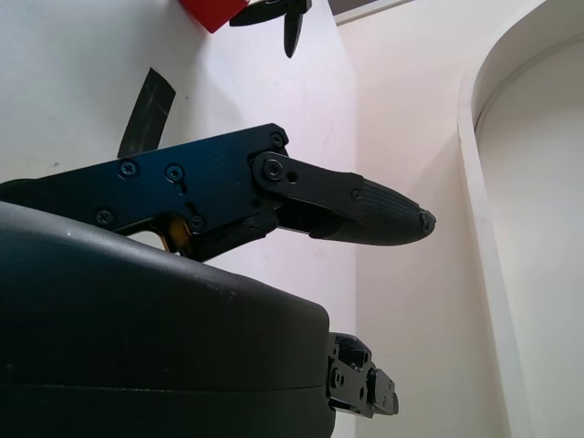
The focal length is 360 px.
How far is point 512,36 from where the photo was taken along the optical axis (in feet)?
2.697

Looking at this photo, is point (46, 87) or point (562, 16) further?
point (562, 16)

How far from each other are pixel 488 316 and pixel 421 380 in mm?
172

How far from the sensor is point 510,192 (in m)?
0.766

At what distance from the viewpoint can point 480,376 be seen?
2.068 feet

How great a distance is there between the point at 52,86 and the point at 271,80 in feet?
1.040

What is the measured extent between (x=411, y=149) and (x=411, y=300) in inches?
14.85

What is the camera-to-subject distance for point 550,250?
0.682 meters

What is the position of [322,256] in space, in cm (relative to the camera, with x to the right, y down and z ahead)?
(3.7, 6.0, 58.4)

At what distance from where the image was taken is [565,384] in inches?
22.98

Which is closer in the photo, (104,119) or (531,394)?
(104,119)

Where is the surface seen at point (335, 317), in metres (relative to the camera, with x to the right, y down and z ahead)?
(0.061, 0.165, 0.610)

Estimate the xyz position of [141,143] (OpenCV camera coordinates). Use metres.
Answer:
(-0.113, -0.055, 0.256)

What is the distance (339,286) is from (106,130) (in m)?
0.498

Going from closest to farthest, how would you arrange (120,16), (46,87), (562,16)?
(46,87), (120,16), (562,16)

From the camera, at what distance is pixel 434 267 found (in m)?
0.727

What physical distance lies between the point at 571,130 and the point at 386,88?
43.6cm

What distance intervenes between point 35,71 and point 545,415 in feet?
2.539

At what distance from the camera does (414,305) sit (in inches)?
27.88

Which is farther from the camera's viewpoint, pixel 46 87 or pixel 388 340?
pixel 388 340

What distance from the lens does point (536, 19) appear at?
2.643 ft

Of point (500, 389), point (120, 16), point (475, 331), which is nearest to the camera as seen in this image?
point (120, 16)

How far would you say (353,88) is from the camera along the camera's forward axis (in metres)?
0.945
